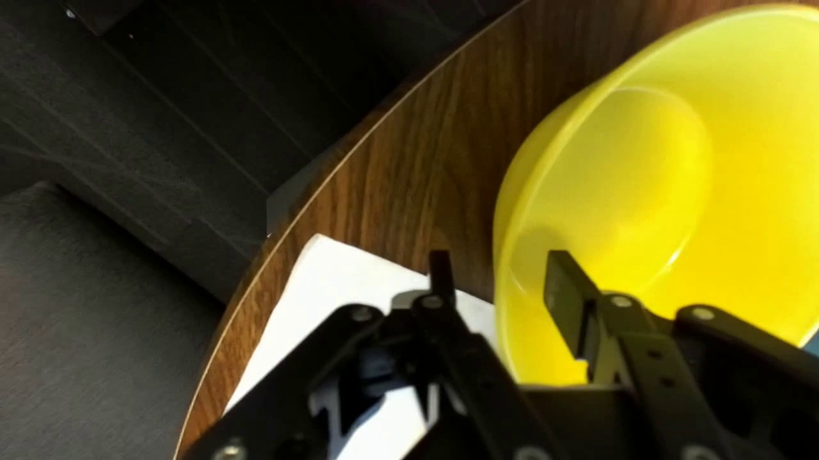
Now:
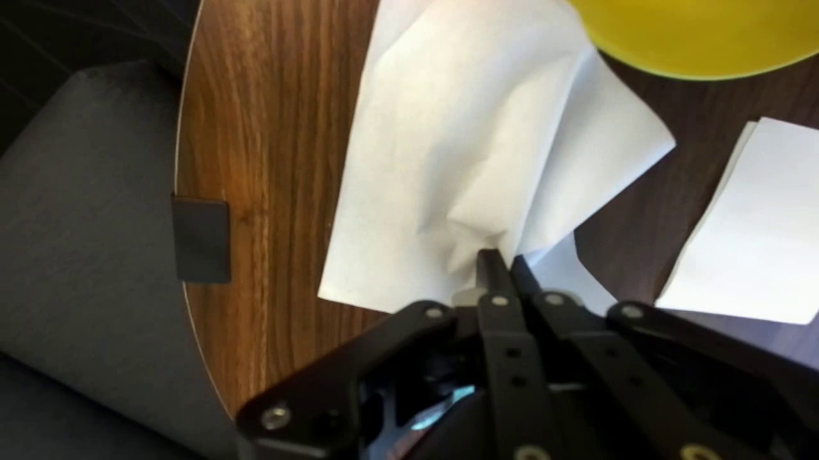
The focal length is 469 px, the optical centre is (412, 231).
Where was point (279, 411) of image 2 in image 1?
on the gripper
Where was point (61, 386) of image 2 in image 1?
out of view
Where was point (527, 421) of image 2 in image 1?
on the gripper
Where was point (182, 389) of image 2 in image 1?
out of view
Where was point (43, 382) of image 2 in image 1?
out of view
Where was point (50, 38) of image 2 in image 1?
out of view
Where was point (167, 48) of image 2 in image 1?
[71, 171]
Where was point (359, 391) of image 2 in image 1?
on the gripper
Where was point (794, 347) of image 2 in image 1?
out of view
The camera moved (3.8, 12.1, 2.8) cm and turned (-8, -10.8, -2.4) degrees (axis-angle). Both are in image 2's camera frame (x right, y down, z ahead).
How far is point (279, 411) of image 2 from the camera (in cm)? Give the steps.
In image 1: it moves with the camera, so can't triangulate
Estimated depth ≈ 8.6 cm
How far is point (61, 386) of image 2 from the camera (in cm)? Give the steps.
In image 1: out of view, so can't triangulate
Estimated depth ≈ 106.5 cm
